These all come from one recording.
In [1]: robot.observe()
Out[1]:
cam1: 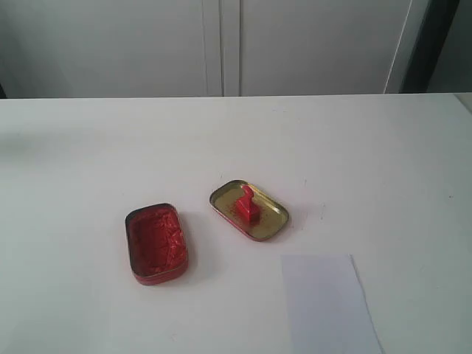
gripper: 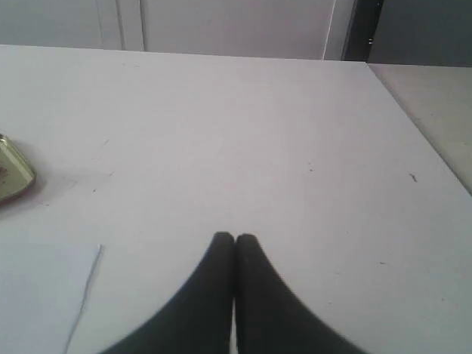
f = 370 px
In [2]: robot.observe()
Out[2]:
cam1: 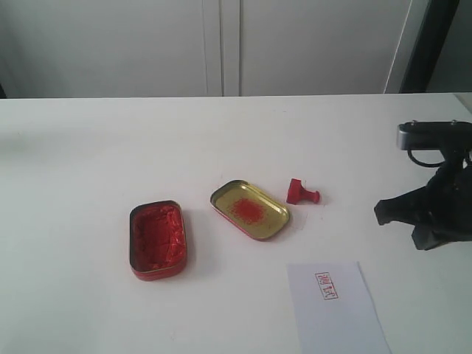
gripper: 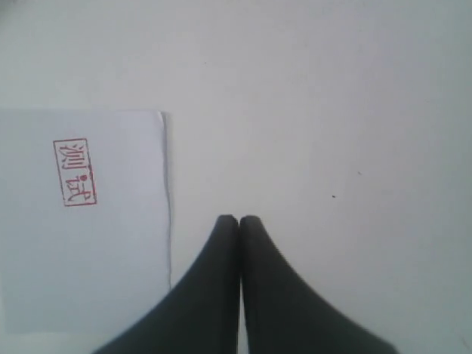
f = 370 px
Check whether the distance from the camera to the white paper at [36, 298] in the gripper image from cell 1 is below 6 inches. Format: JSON {"value": false}
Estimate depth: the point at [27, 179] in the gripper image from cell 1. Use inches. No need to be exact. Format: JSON {"value_in": 16}
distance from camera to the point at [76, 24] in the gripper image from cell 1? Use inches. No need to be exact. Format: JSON {"value_in": 32}
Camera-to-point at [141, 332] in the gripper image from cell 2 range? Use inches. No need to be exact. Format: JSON {"value_in": 3}
